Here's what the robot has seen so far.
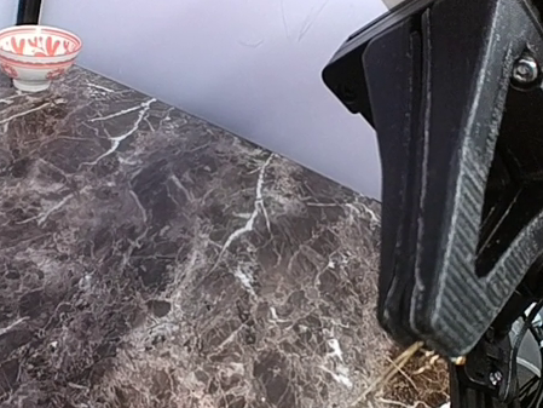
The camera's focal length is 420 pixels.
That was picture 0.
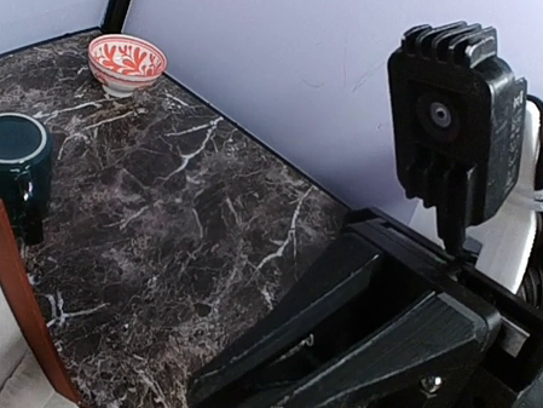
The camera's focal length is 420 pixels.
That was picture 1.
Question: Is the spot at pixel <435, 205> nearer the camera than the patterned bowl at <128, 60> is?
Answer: yes

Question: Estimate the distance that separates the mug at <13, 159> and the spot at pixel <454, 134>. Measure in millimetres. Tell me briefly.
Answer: Just about 333 mm.

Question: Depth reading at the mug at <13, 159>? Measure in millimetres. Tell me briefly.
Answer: It's roughly 301 mm from the lens.

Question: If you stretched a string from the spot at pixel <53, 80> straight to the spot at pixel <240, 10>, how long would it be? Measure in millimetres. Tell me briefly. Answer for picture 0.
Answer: ~263 mm

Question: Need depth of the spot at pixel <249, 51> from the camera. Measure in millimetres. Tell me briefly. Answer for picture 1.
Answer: The spot at pixel <249, 51> sits about 644 mm away.

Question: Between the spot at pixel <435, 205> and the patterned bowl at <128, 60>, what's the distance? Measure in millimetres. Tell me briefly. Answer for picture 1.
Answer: 570 mm

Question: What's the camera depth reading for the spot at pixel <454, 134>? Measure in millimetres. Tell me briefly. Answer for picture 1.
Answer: The camera is 102 mm from the spot at pixel <454, 134>.

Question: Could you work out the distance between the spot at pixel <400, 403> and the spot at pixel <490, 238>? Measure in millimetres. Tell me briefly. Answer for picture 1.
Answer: That's roughly 64 mm.

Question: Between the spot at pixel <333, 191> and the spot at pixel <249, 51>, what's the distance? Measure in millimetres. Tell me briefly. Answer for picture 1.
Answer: 272 mm or so.

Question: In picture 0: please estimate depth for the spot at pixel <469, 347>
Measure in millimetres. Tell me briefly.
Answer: I'd say 69 mm.

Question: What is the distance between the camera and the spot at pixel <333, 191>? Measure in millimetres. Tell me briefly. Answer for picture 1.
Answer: 697 mm or so.

